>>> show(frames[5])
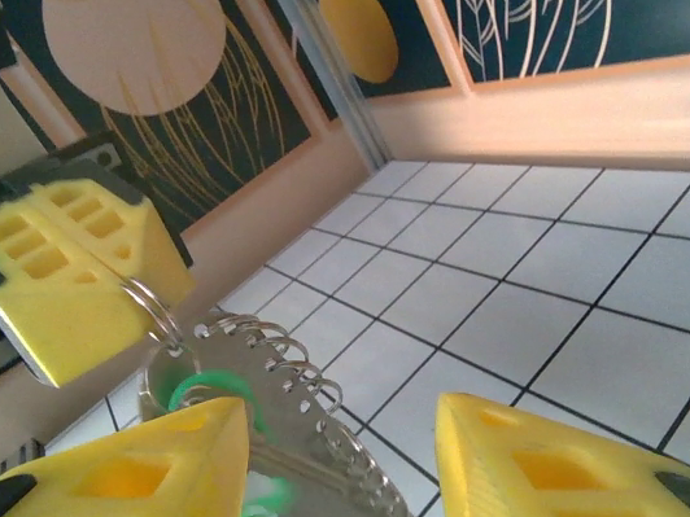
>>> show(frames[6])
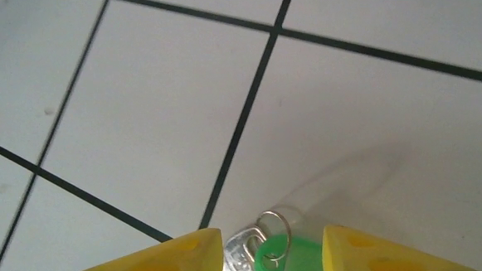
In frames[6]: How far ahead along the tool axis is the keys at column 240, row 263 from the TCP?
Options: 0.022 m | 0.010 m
0.022 m
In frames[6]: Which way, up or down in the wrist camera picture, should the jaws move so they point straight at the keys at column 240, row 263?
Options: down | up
down
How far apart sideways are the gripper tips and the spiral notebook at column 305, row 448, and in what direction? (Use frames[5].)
Left 0.010 m
